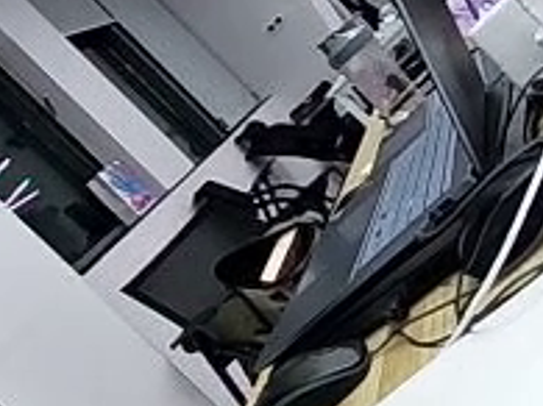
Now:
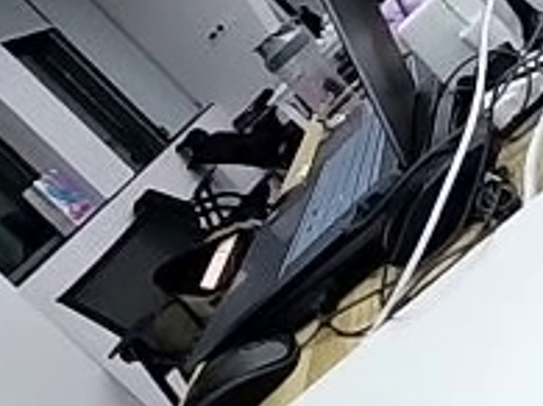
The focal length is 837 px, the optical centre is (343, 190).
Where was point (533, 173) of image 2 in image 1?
out of view
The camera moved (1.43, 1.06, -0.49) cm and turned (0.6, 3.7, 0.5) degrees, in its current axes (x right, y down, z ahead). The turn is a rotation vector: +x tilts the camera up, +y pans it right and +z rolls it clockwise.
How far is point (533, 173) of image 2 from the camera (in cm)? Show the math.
Match in image 1: out of view, so can't triangulate
Estimated depth ~ 51.9 cm
